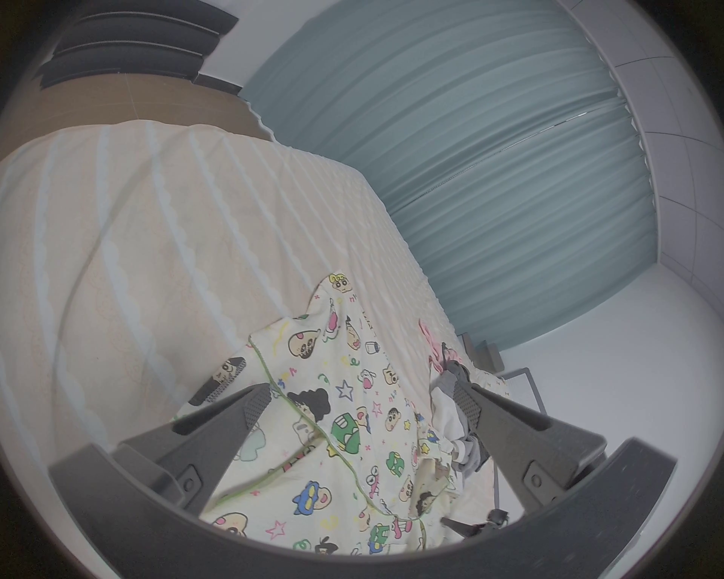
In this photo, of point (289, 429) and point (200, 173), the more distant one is point (200, 173).
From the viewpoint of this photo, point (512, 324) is 149.4 cm away.
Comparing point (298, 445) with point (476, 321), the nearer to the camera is point (298, 445).
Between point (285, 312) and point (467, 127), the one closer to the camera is point (285, 312).
